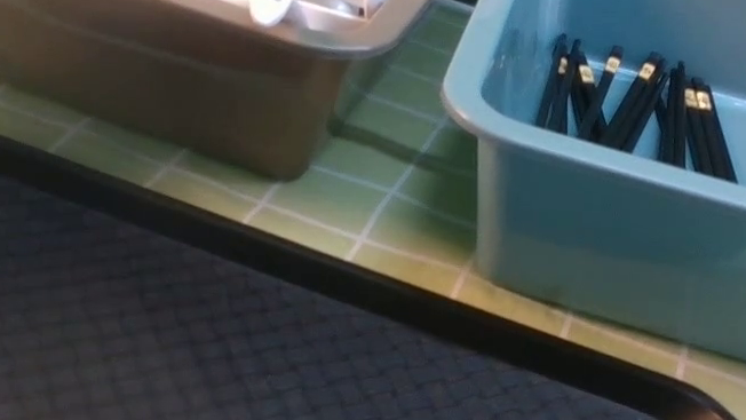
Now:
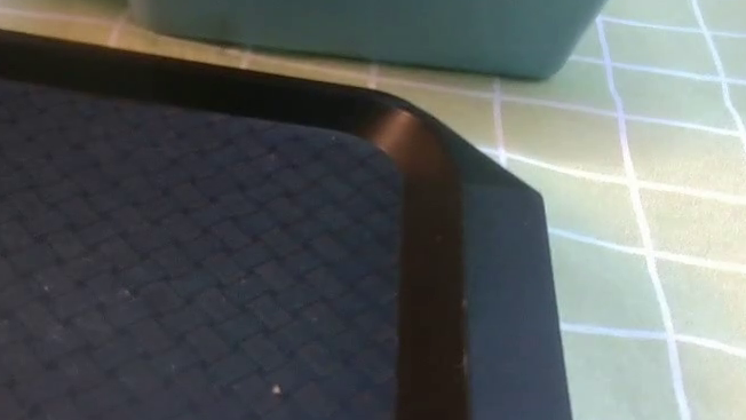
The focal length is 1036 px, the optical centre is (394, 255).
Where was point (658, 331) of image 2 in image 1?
out of view
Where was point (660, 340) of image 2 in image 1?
out of view
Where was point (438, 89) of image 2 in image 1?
[744, 384]
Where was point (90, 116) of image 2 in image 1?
[432, 359]
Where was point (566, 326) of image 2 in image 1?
out of view
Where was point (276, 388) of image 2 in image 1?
out of view
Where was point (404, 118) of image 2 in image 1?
out of view
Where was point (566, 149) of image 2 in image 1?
out of view
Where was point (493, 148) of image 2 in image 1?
out of view
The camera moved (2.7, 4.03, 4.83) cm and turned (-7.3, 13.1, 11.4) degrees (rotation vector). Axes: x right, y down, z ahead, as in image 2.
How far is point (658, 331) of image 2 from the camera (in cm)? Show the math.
Same point in image 1: out of view, so can't triangulate
Depth by eye ≈ 30.7 cm
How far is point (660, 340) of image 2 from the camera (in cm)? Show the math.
Same point in image 1: out of view, so can't triangulate
Depth by eye ≈ 30.5 cm
